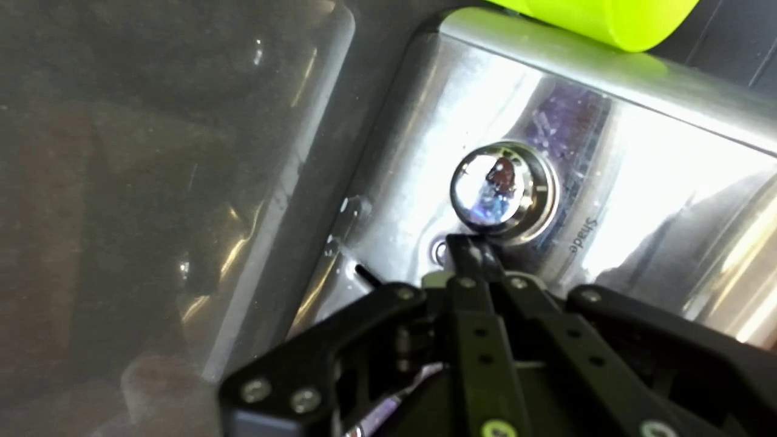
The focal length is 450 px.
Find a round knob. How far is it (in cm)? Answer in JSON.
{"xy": [502, 184], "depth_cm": 16.2}
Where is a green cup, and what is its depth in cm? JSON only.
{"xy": [627, 23], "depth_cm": 15.3}
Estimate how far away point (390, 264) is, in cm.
20.5
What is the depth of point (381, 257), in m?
0.209
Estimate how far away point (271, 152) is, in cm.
22.2
